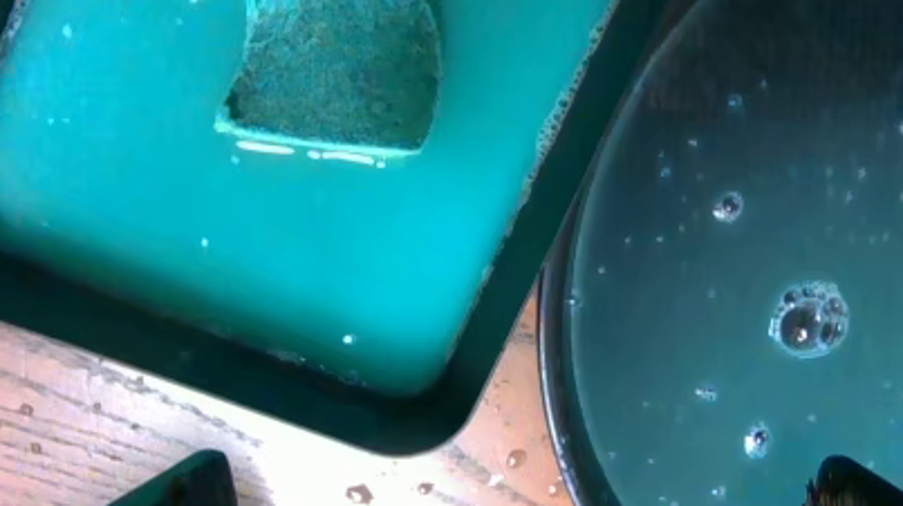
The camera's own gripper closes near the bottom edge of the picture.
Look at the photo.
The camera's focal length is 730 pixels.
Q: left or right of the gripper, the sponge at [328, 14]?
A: Left
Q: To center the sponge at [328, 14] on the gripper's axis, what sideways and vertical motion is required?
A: Left by 0.058 m; up by 0.036 m
